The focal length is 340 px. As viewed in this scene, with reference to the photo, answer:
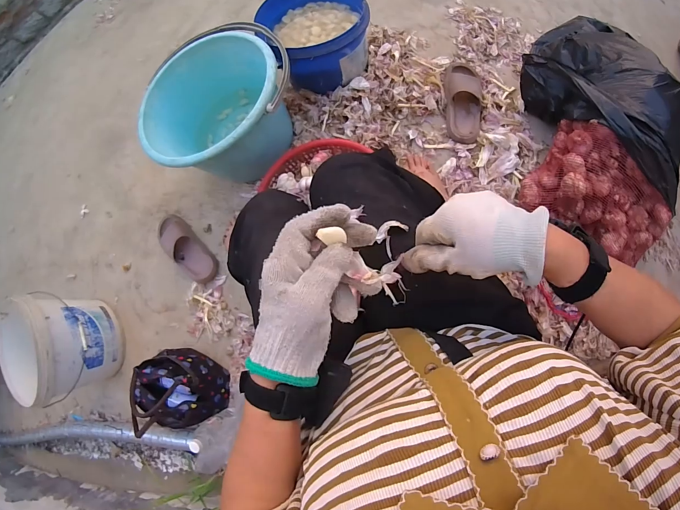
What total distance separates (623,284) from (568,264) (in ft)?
0.190

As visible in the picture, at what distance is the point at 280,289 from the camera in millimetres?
258

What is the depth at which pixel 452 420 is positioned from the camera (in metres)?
0.192

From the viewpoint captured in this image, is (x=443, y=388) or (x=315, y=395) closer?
(x=443, y=388)

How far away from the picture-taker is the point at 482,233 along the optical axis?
0.831 ft

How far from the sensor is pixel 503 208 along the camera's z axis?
0.260m

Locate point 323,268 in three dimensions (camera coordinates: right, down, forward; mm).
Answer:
(-13, 11, 265)

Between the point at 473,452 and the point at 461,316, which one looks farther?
the point at 461,316

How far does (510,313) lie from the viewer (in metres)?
0.358

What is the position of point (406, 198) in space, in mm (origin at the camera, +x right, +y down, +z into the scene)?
(82, -71, 419)

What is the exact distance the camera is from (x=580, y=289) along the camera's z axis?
0.232 meters

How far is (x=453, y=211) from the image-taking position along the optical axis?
0.884ft

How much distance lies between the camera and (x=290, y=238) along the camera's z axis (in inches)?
10.51

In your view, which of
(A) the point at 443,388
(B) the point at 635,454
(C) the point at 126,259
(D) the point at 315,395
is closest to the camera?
(B) the point at 635,454

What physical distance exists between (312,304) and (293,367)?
0.187ft

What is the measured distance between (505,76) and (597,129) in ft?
1.099

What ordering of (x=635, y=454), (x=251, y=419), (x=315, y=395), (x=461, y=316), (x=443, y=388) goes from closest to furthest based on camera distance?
(x=635, y=454)
(x=443, y=388)
(x=251, y=419)
(x=315, y=395)
(x=461, y=316)

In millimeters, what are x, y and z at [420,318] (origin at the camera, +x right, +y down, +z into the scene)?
(88, 69, 360)

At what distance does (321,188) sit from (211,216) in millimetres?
579

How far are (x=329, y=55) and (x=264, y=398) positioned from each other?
66.6cm

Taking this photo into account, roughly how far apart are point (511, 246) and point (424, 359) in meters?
0.136

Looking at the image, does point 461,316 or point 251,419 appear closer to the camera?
point 251,419

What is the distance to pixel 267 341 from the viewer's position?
0.262 meters
